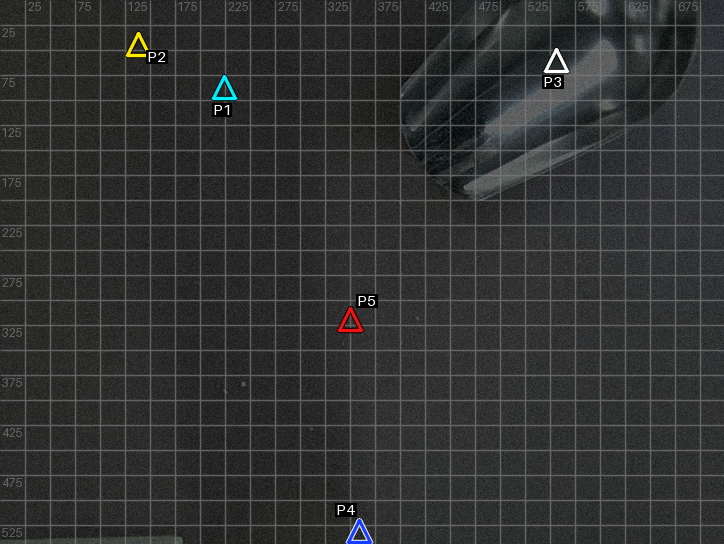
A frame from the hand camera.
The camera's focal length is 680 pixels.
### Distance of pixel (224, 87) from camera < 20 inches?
yes

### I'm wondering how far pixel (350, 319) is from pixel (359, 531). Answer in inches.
approx. 4.7 inches

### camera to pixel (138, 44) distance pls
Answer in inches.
approx. 14.3 inches

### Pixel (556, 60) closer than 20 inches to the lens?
yes

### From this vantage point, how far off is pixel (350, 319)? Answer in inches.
approx. 14.6 inches

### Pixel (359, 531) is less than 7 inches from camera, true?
no

